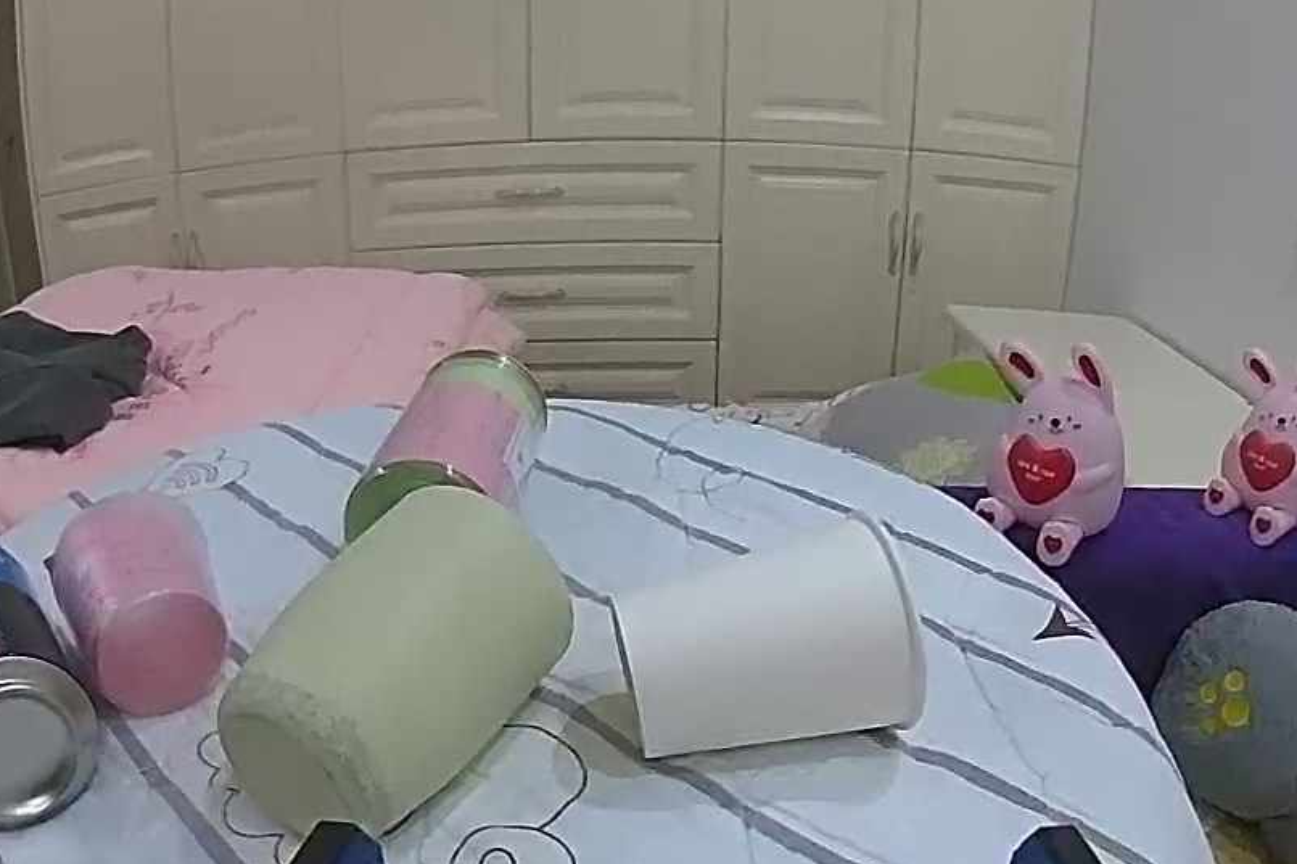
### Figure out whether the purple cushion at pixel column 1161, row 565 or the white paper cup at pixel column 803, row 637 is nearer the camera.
The white paper cup is the nearer one.

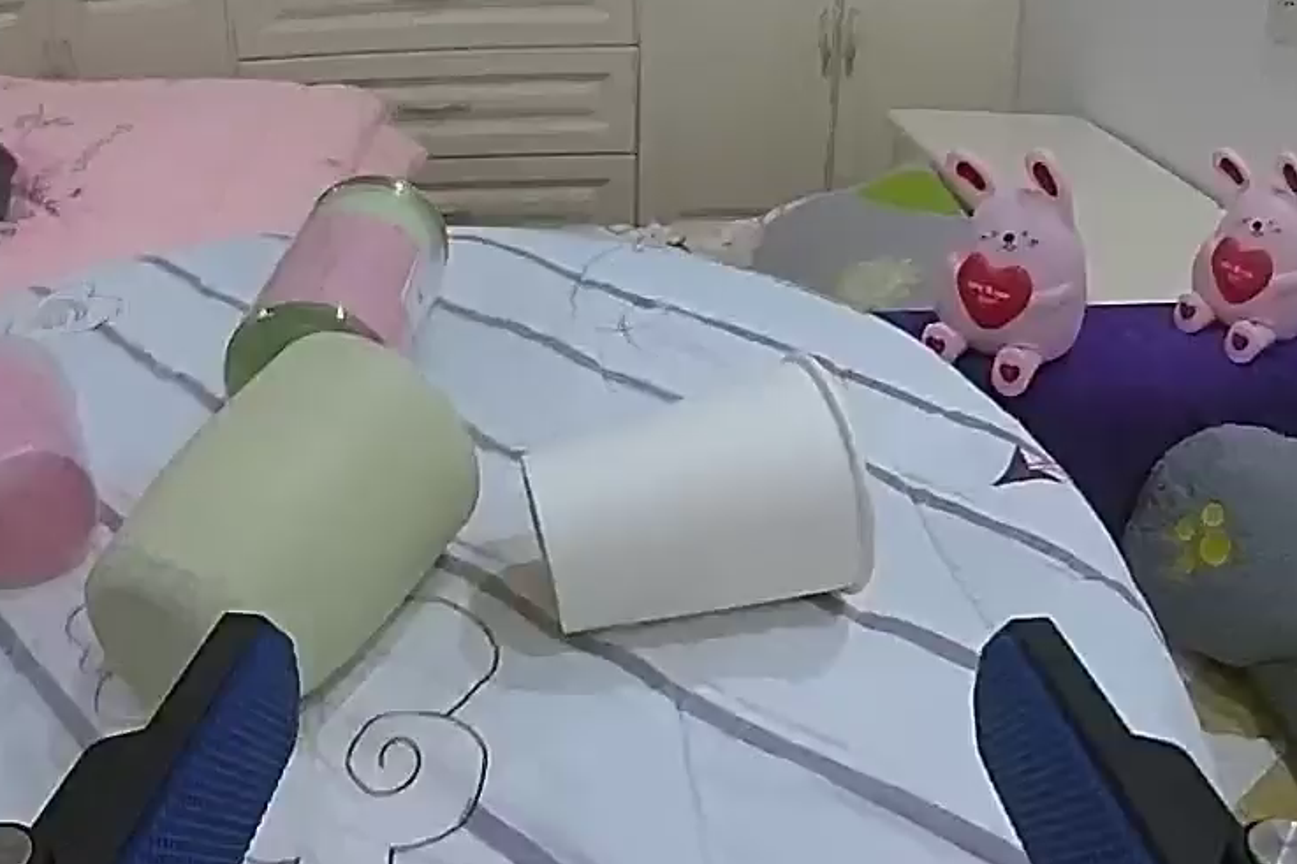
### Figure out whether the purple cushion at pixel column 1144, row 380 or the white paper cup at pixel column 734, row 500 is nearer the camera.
The white paper cup is the nearer one.

